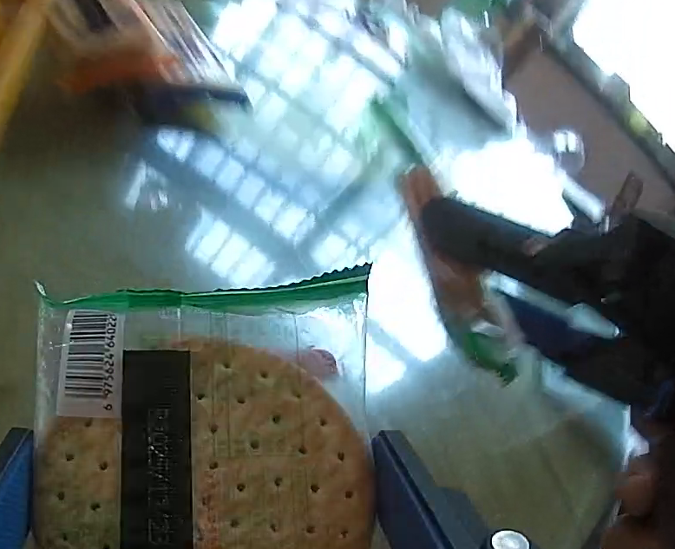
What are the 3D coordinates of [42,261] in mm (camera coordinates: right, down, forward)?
(-132, -7, 216)

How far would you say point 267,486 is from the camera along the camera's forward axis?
0.097 meters

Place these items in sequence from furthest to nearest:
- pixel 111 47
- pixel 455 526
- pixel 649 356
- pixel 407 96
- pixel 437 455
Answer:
pixel 407 96 > pixel 437 455 > pixel 111 47 > pixel 649 356 > pixel 455 526

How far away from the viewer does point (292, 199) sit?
35.6cm

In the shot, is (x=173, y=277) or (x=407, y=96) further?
(x=407, y=96)

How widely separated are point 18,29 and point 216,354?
7.55 inches

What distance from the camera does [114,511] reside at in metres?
0.088

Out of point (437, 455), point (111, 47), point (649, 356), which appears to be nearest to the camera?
point (649, 356)

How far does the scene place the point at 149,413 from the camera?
0.098 m

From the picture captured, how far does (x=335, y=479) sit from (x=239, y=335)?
36 mm

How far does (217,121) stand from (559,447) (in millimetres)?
350

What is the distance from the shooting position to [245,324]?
0.114 meters

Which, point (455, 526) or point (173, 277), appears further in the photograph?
point (173, 277)

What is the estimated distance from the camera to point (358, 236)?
37.7 cm

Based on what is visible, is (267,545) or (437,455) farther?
(437,455)

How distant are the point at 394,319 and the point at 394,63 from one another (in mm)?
398

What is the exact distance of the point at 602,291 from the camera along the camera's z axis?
5.14 inches

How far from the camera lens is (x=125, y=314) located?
0.108 meters

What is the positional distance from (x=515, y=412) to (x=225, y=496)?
0.323 m

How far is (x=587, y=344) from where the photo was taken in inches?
8.40

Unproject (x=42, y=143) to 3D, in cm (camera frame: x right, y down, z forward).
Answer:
(-15.8, -7.5, 25.5)

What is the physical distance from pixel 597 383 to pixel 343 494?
6.63 inches

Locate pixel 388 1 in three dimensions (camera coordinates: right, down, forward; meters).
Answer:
(0.109, -0.462, 0.835)
